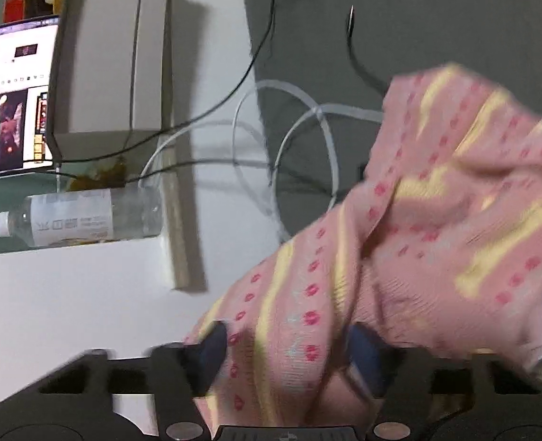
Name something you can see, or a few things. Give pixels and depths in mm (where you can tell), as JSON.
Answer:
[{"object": "dark grey bed sheet", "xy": [477, 11], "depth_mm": 222}, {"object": "lit screen", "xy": [9, 101], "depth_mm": 460}, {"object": "grey box", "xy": [114, 48], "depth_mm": 374}, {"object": "pink garment", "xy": [453, 210]}]

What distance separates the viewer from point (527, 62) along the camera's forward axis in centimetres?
19.6

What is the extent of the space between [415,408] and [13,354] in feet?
1.490

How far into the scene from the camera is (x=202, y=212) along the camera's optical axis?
18.09 inches

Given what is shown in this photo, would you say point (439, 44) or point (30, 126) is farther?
point (30, 126)

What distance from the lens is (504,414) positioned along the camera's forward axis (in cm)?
5.6

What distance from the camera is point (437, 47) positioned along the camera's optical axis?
0.263 m

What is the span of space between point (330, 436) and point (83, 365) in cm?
6.9

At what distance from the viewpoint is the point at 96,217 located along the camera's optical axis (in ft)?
1.238

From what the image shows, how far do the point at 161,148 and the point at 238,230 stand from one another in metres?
0.148

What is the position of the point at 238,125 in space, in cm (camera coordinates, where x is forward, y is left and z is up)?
(50.3, 4.7, 13.6)

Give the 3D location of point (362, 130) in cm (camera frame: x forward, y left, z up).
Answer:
(35.5, -9.3, 9.4)

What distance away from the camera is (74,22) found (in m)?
0.348

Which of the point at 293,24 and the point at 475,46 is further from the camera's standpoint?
the point at 293,24

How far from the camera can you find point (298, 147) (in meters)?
0.452

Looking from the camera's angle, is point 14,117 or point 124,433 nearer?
point 124,433

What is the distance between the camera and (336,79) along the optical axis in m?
0.380

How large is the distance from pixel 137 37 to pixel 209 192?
22.9 cm
